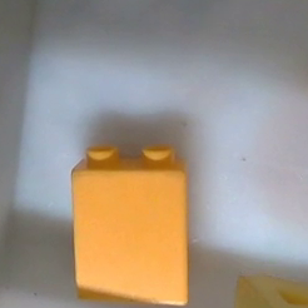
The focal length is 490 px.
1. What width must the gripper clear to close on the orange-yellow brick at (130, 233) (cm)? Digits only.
3.2
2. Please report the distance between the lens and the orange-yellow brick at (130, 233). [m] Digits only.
0.134
